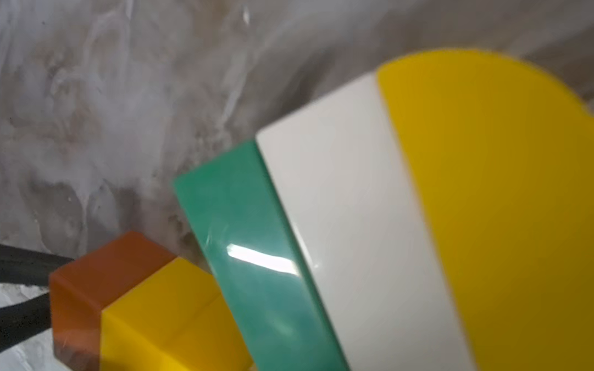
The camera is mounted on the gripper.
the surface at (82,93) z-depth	11.1 centimetres.
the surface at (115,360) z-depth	8.9 centimetres.
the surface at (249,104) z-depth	9.2 centimetres.
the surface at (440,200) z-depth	5.1 centimetres.
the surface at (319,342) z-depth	6.1 centimetres.
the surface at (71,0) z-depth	10.4 centimetres.
